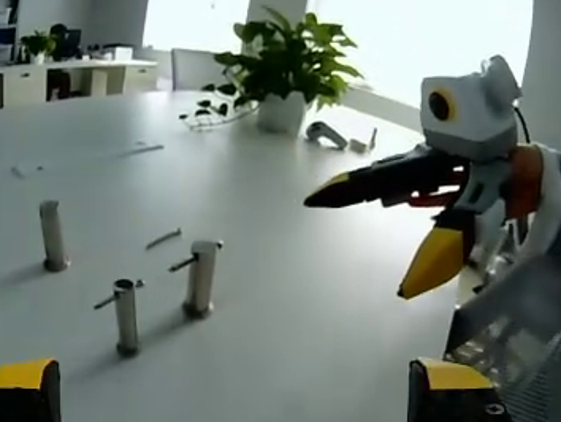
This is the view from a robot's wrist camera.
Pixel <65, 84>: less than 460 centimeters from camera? Yes.
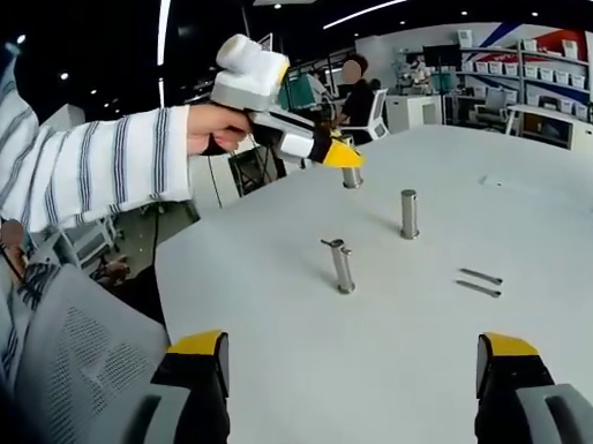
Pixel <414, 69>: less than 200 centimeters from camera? No.
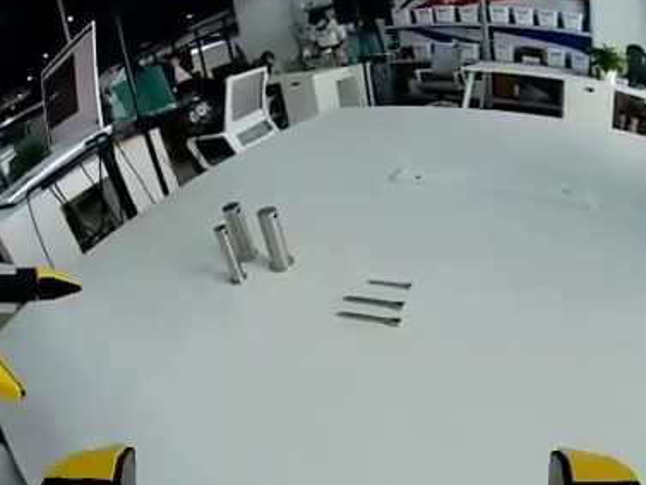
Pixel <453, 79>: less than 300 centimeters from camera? No.
